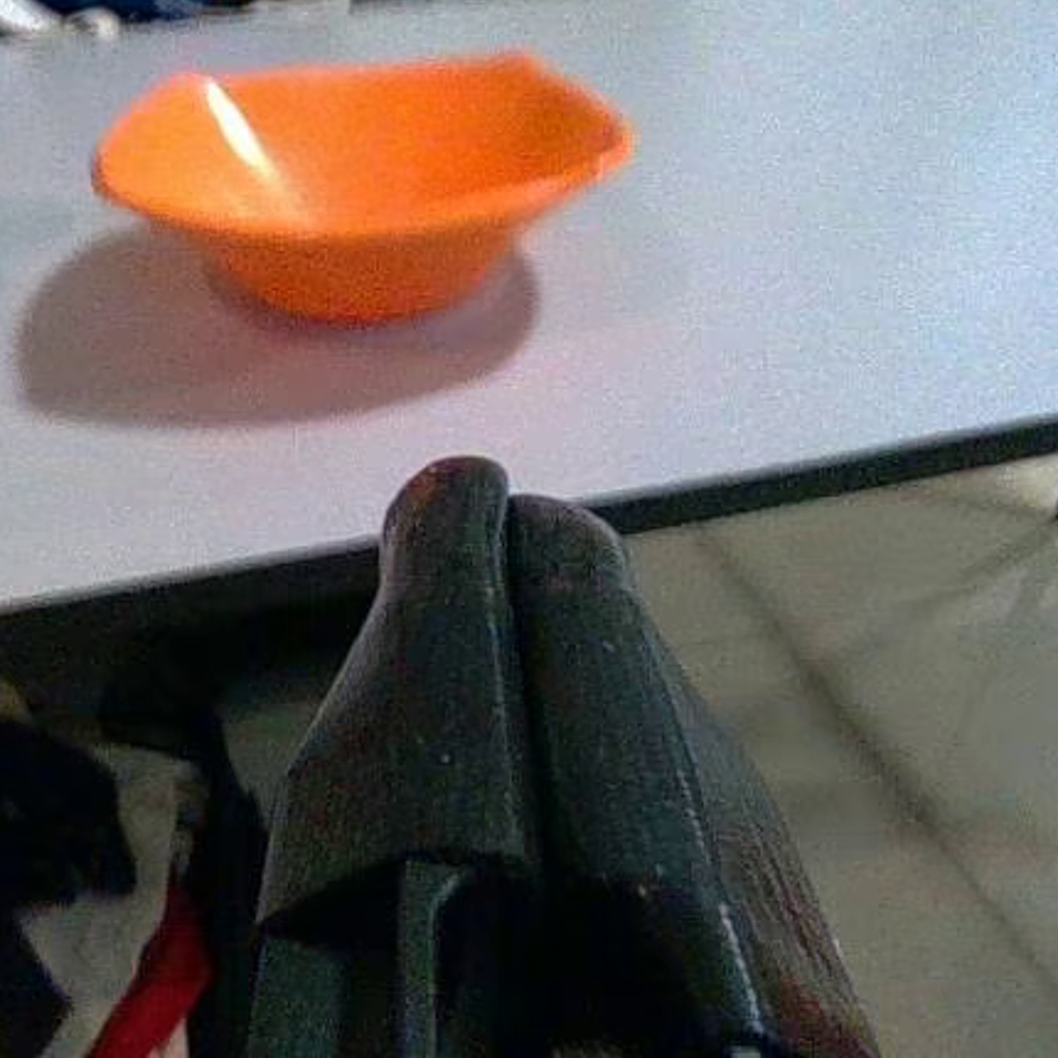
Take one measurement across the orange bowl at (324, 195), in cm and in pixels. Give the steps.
Real span ≈ 13.8 cm
Edges: (131, 207), (600, 178)
Apparent span = √((600 - 131)² + (207 - 178)²) = 470 px
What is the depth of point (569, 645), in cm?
6.9
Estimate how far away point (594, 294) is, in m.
0.346
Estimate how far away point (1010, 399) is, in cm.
27.6
